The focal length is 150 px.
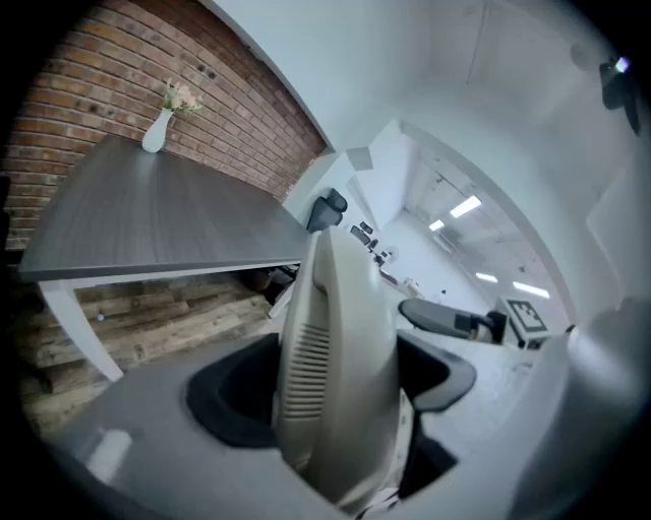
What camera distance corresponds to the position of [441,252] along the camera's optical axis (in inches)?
180.12

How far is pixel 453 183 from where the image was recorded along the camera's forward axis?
254.5cm

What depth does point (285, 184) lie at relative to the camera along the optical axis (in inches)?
54.19

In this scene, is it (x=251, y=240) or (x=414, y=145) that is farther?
(x=414, y=145)

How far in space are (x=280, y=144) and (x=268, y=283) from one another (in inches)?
47.62

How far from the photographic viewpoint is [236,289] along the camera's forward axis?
1221 millimetres

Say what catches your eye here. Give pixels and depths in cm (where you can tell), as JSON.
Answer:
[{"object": "handset", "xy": [341, 356], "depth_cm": 7.1}, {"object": "table", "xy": [152, 218]}]

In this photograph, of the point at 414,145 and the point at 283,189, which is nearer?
the point at 283,189

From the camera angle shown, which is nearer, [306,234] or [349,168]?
[306,234]

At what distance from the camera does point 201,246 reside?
336 mm

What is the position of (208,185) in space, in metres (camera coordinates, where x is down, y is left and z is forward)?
(-0.362, 0.595, 0.588)

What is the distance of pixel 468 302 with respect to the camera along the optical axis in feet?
13.41

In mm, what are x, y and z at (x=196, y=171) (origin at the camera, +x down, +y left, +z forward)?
(-474, 714, 599)

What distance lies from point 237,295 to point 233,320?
10.37 inches

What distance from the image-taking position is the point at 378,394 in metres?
0.06

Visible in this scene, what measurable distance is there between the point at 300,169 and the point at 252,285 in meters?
1.23

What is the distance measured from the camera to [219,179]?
735 millimetres

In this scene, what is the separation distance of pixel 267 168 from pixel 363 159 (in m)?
0.98
